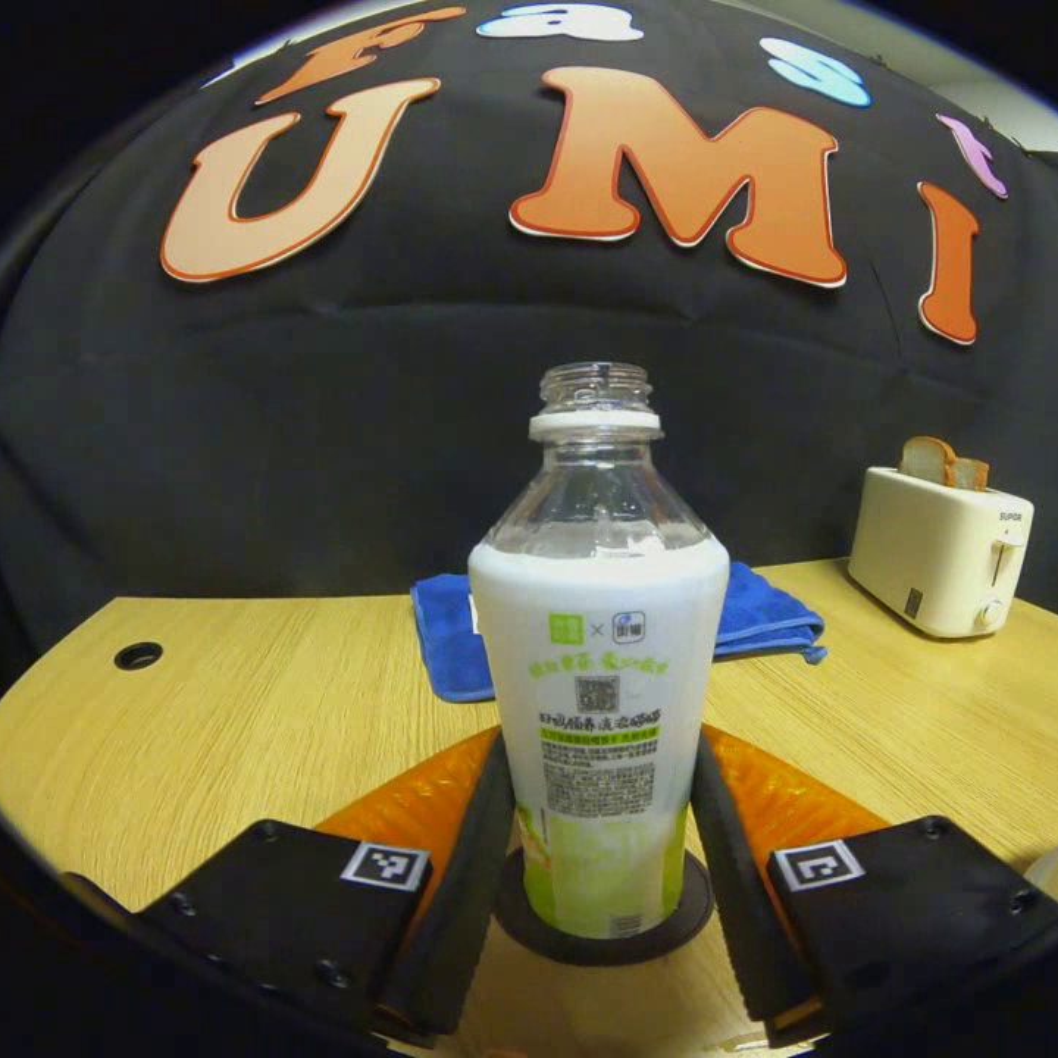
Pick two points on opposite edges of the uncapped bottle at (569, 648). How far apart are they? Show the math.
Physical span ≈ 5.2 cm
Opposite edges: (481, 636), (709, 667)
Apparent span = √((709 - 481)² + (667 - 636)²) = 230 px
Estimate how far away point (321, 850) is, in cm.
5.9
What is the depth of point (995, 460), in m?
0.631
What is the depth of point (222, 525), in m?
0.372
